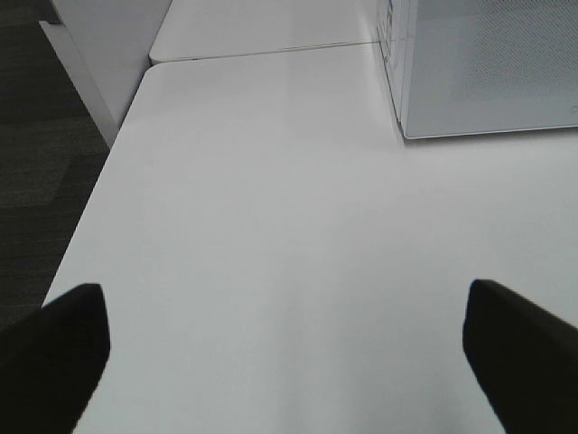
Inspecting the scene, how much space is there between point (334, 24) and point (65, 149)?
4.341ft

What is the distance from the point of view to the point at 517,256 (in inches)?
15.92

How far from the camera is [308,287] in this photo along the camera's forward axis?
1.332 ft

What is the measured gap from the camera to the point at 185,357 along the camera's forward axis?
1.226ft

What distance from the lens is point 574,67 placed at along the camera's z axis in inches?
17.11

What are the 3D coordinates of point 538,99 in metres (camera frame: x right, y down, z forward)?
(0.258, -0.100, 0.462)

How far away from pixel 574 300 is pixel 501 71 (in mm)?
221

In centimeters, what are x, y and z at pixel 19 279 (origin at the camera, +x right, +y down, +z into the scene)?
(-77.0, 23.5, 129.3)

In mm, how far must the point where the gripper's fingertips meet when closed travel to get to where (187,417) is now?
269

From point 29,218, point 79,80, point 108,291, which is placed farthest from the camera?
point 29,218

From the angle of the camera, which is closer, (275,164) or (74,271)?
(74,271)

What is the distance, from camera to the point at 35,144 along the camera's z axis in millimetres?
1739

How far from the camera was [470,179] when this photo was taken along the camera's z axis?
473 millimetres

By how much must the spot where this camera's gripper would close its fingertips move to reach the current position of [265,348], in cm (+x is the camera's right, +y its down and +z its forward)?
(-1.8, 9.3, 25.0)

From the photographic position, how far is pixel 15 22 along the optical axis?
2.58m

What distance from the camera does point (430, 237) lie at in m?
0.43

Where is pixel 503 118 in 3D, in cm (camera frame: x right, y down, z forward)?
(23.1, -8.4, 48.1)

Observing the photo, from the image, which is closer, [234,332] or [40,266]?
[234,332]

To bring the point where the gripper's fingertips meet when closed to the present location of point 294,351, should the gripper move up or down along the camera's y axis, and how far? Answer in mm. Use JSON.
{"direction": "down", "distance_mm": 94}

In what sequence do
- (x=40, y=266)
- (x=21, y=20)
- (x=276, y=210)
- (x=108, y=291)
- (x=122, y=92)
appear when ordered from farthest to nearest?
1. (x=21, y=20)
2. (x=40, y=266)
3. (x=122, y=92)
4. (x=276, y=210)
5. (x=108, y=291)

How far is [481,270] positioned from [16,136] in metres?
1.89

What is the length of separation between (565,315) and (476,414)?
0.12m

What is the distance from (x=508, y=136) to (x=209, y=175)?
346mm

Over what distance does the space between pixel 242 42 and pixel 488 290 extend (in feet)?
2.27

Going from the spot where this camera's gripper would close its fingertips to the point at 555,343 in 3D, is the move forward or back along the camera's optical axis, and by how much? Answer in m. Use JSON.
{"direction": "back", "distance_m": 0.035}

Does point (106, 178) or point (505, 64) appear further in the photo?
point (106, 178)

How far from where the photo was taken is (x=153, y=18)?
76.8 centimetres
